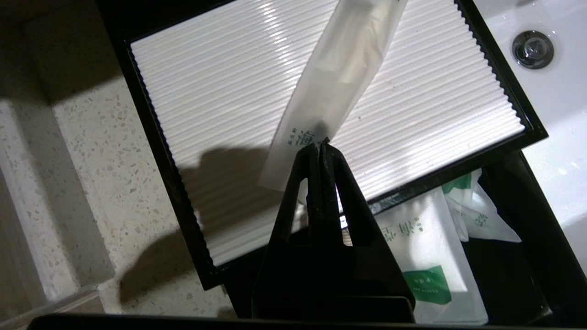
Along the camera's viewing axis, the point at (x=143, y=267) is twenty-three centimetres out.
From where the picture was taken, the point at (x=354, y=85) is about nineteen centimetres away.
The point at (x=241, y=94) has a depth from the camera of nineteen centimetres.
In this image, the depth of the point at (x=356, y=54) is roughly nineteen centimetres.
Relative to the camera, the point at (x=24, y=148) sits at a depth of twenty centimetres.
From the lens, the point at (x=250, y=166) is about eighteen centimetres away.
